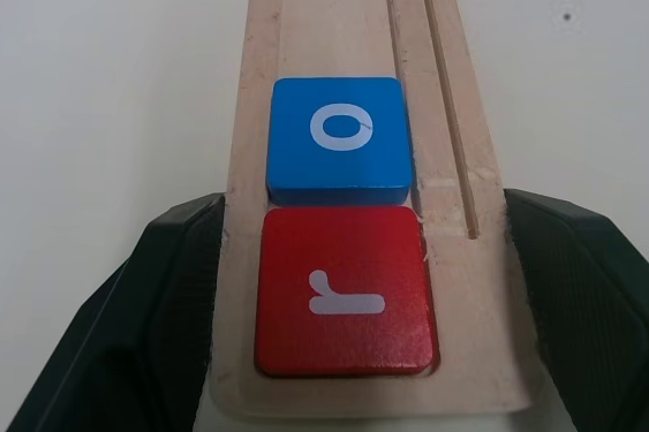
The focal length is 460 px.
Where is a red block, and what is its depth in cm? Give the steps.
Position in the image: (344, 292)
Edge pixels: (258, 292), (428, 290)
Size in pixels = √((428 - 258)² + (292 - 290)²) = 170 px
True size ≈ 3.2 cm
Depth = focal length × true size / size in pixels = 460 × 3.2 / 170 = 8.7 cm
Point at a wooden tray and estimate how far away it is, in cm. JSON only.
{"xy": [354, 0], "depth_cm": 13.3}
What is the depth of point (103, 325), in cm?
6.2
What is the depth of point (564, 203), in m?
0.088
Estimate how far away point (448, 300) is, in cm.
8.6
